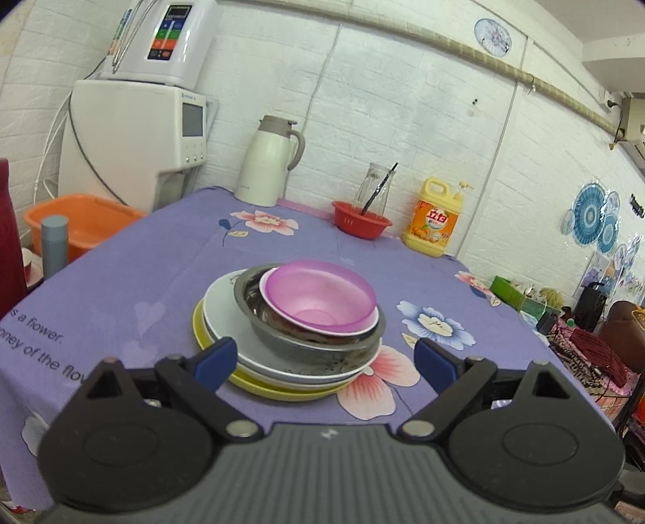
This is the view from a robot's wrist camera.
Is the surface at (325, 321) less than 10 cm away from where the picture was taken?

no

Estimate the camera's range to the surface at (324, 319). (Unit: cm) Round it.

Somewhere near 28 cm.

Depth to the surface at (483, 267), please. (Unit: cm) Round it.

Estimated at 108 cm.

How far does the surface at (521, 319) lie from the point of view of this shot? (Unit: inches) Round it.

Somewhere near 24 in.

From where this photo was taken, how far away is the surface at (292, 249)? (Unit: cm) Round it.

The depth is 56 cm.

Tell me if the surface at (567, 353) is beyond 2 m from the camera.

no

